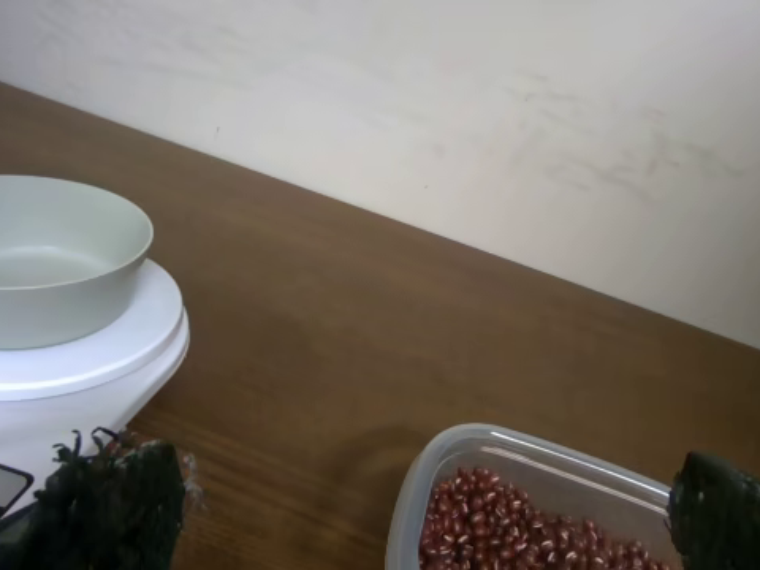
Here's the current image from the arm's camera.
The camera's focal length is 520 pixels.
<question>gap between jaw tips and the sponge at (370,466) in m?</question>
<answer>Not in view.</answer>
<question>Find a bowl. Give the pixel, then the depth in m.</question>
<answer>(27,260), 0.31 m</answer>
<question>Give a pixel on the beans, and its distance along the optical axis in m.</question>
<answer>(518,531), 0.24 m</answer>
